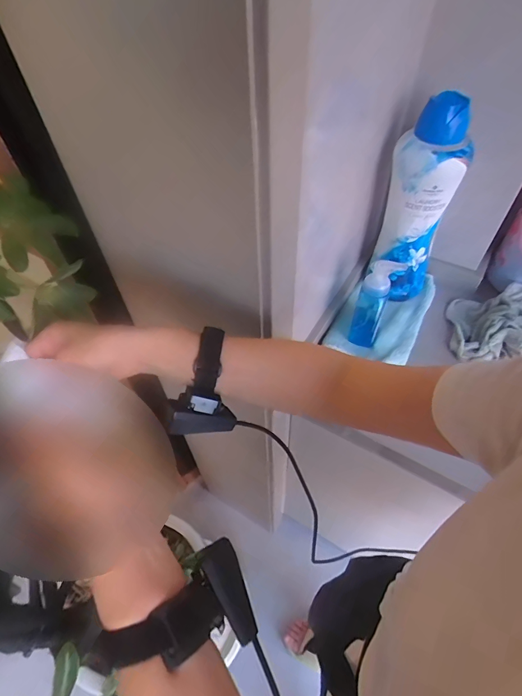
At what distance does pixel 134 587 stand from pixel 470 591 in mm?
219

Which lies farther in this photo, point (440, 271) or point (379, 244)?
point (440, 271)

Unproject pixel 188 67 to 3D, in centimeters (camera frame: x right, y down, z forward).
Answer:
(-5.8, -22.3, 30.3)

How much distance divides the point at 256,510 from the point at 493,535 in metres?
1.134

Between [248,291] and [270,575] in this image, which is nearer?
[248,291]

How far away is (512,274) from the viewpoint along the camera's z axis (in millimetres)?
719

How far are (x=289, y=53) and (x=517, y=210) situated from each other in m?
0.566

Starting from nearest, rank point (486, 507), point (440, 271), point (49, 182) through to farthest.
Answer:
point (486, 507)
point (49, 182)
point (440, 271)

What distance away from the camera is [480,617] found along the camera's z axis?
0.230m

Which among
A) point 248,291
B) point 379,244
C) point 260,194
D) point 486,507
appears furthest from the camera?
point 379,244

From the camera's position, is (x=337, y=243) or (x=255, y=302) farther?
(x=337, y=243)

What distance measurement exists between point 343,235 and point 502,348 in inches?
13.75

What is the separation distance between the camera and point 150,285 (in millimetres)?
526

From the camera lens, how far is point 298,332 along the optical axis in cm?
74.1

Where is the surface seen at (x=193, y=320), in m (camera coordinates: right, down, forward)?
(-0.094, -0.038, 0.531)

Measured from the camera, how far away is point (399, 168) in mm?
558

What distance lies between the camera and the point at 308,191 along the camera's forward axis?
66.9 centimetres

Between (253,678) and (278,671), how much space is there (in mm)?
70

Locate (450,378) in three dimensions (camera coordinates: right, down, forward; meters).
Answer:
(0.146, 0.024, 0.295)

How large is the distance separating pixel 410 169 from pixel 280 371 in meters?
0.386

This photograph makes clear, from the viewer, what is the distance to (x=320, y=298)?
0.751 metres

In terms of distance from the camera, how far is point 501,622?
0.722ft

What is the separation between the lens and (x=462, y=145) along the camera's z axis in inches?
21.16
